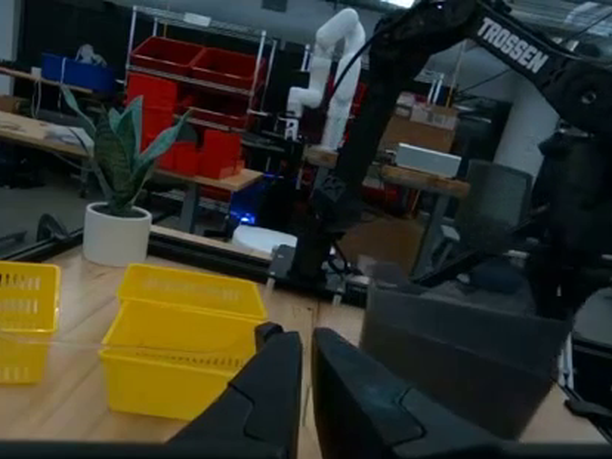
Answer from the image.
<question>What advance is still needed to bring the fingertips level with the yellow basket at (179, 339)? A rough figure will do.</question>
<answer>0.35 meters</answer>
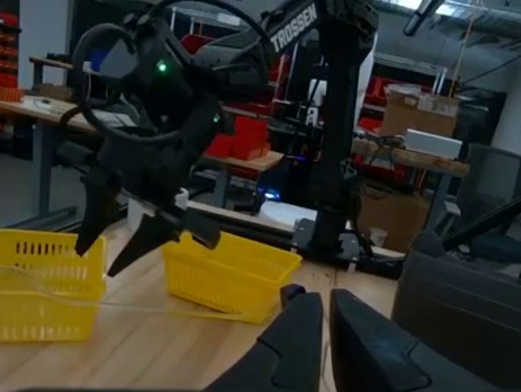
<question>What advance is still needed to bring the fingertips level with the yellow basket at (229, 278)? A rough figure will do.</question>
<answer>0.35 meters</answer>
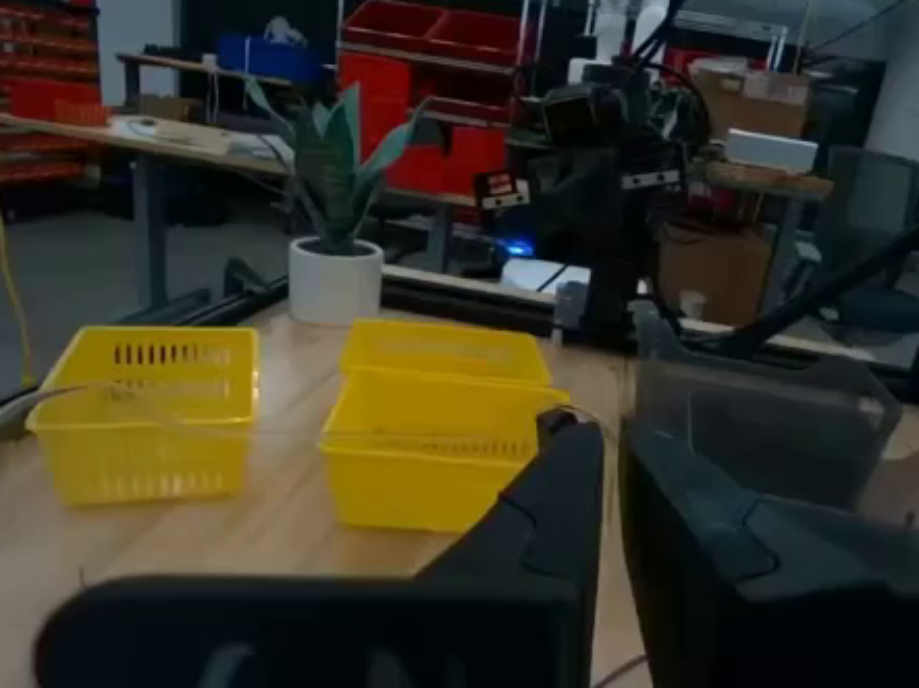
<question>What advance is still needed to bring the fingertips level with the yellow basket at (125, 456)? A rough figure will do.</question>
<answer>0.22 meters</answer>
